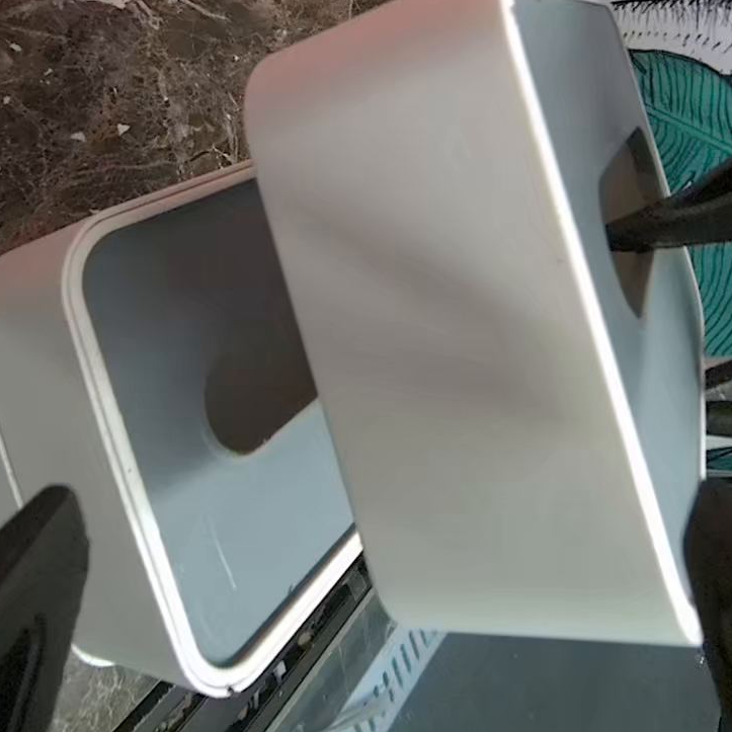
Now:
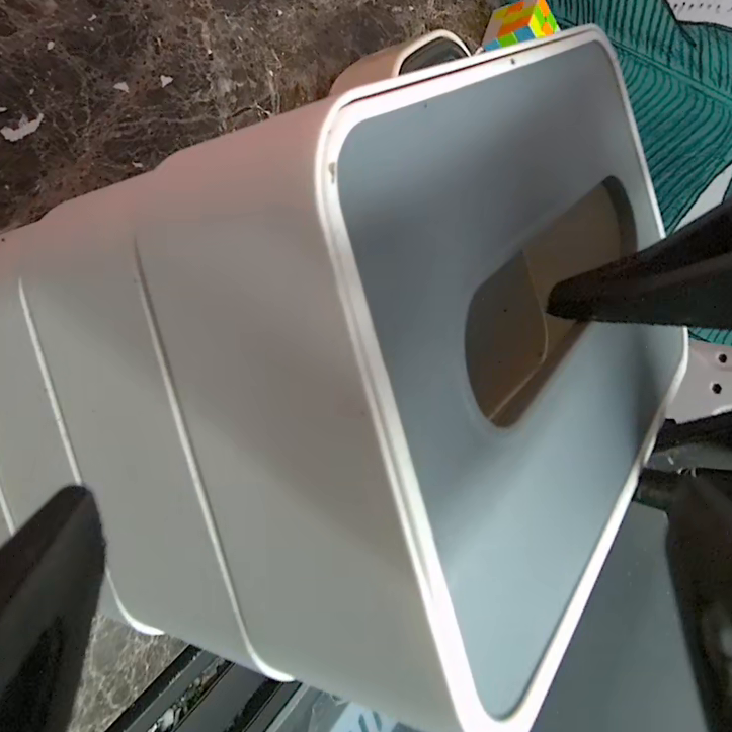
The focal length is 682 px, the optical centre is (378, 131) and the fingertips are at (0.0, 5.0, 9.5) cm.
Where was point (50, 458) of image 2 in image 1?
out of view
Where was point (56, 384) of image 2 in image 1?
[0, 424]
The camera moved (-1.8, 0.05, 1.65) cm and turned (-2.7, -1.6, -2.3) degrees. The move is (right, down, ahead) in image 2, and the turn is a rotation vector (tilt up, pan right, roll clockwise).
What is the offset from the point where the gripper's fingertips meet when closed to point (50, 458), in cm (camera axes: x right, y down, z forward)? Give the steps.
Match in image 1: out of view, so can't triangulate
Estimated depth ≈ 19.8 cm
Right of the camera ≈ -9.5 cm
Down from the camera ≈ 8.9 cm
Offset = (right, down, depth) − fingertips = (-9.5, 8.9, 19.8) − (0.0, 5.0, 9.5) = (-9.5, 3.9, 10.3) cm
Between the fingers? no
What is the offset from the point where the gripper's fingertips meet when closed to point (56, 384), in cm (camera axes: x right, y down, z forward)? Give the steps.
Match in image 1: (0, 424)
Lens distortion: small
With the camera's turn undone = (0, 424) rotated by (2.7, 1.6, 2.3) degrees = (21, 368)
Shift in x = 21 − 56 = -35 px
Pixels from centre = 21 − 378 = -357 px
Depth = (focal length × move right − pixels from centre × move ahead) ÷ shift = (682 × (-1.8) − (-357) × 1.65) ÷ (-35) = (-1227.6 − (-589.05)) ÷ (-35) = -638.55 ÷ (-35) = 18.2 cm
Right of the camera ≈ -8.6 cm
Down from the camera ≈ 6.3 cm
Offset = (right, down, depth) − fingertips = (-8.6, 6.3, 18.2) − (0.0, 5.0, 9.5) = (-8.6, 1.3, 8.7) cm
Between the fingers? no
